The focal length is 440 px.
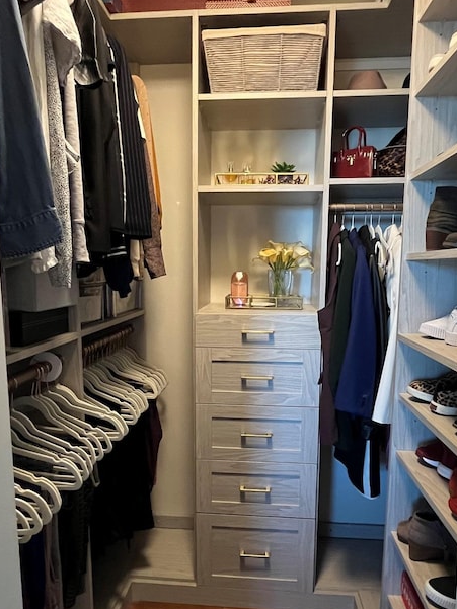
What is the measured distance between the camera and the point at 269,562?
5.55ft

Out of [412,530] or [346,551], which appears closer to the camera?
[412,530]

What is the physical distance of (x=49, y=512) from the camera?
2.99 ft

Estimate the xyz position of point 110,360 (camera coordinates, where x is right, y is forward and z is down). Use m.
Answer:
(-0.46, 1.72, 0.22)

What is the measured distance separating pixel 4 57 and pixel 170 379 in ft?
5.10

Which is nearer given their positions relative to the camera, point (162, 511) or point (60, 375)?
point (60, 375)

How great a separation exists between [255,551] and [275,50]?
1.85 m

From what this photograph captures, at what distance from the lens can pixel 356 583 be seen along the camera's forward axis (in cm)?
174

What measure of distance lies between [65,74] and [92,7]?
39cm

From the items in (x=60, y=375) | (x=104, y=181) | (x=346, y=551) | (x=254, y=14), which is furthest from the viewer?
(x=346, y=551)

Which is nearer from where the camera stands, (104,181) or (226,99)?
(104,181)

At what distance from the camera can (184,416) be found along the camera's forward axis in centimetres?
210

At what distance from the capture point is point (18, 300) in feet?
3.39

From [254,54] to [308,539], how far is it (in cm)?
180

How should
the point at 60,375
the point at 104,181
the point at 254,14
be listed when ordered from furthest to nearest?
the point at 254,14 > the point at 60,375 > the point at 104,181

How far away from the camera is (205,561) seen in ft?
5.64

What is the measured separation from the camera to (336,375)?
1507mm

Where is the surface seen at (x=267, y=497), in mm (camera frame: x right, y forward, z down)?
(150, 1669, 749)

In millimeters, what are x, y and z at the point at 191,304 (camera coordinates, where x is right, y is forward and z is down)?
(-174, 2063, 4)

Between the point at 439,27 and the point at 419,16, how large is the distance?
7 centimetres

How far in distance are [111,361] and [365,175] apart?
1.18 metres

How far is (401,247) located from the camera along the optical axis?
1343 mm

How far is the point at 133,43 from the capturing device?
5.89 ft
